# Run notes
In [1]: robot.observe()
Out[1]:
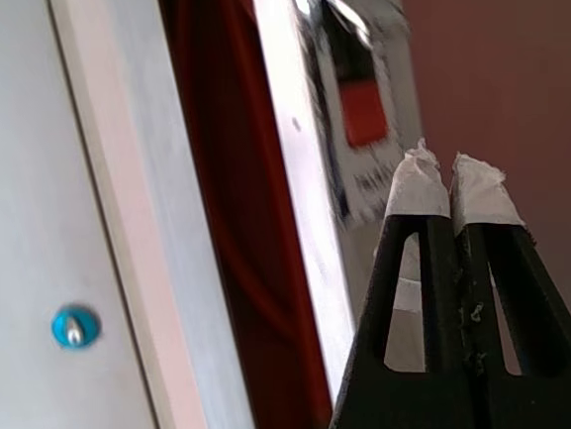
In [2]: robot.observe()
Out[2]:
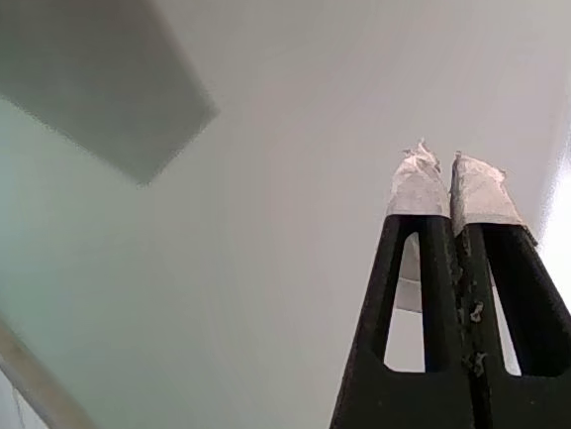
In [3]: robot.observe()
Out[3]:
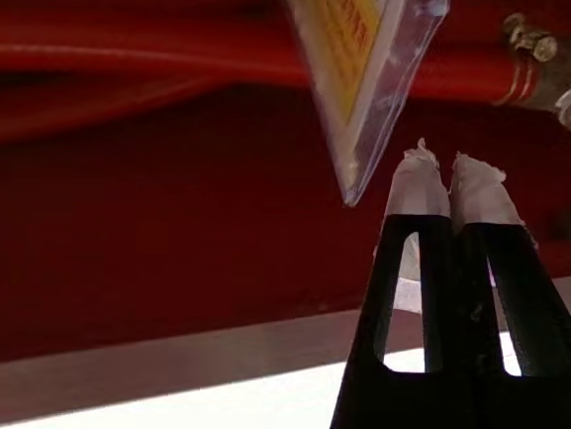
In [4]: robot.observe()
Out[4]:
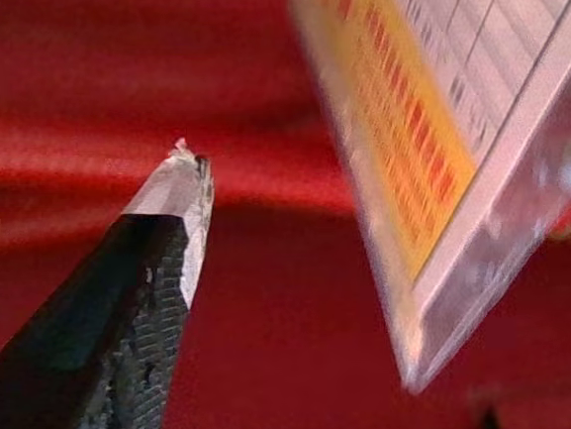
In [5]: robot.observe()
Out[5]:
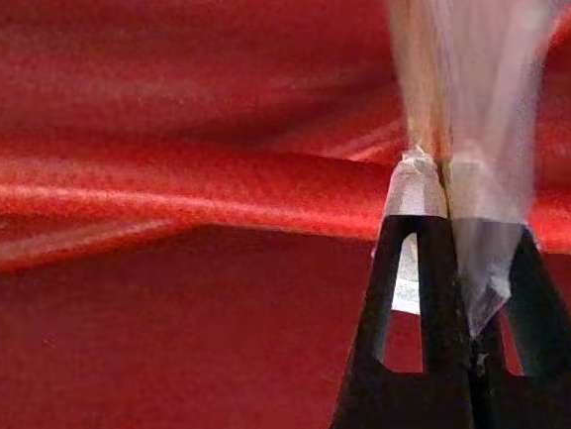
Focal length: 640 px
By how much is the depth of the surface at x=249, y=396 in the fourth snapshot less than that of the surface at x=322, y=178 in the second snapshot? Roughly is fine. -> 0.05 m
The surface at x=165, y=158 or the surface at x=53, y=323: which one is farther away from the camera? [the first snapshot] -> The surface at x=53, y=323
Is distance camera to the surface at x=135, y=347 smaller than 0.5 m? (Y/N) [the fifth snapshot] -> Y
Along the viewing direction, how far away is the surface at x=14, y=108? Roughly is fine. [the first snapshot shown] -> 0.72 m
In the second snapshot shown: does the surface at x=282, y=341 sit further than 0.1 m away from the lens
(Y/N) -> Y
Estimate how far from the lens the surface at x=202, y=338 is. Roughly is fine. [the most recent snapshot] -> 0.25 m
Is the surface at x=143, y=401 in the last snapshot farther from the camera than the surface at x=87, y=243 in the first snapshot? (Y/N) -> N
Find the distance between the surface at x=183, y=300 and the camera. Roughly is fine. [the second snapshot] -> 0.42 m
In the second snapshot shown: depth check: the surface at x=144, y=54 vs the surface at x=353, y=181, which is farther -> The surface at x=144, y=54
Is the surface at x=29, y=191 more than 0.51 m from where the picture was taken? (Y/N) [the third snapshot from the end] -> N
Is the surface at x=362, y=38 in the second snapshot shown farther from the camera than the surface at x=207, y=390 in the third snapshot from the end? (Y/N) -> Y
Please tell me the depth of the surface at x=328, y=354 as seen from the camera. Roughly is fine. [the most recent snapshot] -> 0.25 m
